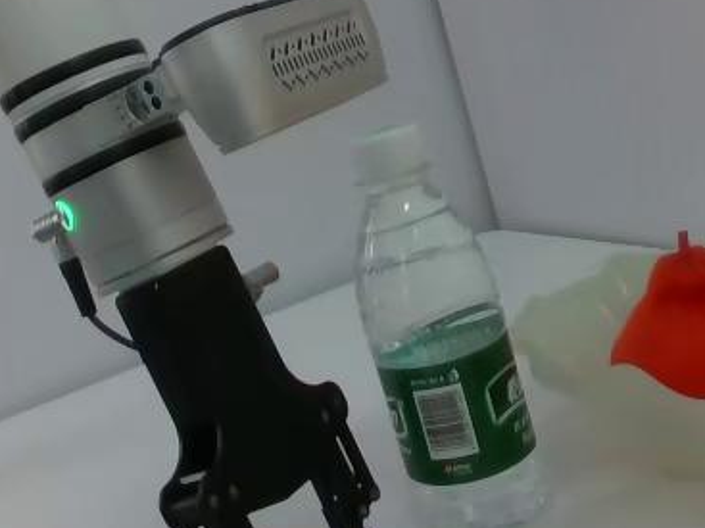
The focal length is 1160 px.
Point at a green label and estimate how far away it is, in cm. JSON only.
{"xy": [458, 411], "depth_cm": 48.0}
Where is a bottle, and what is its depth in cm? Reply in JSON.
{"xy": [429, 296], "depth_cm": 48.0}
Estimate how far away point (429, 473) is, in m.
0.49
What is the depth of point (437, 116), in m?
1.05
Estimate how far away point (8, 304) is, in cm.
89.7
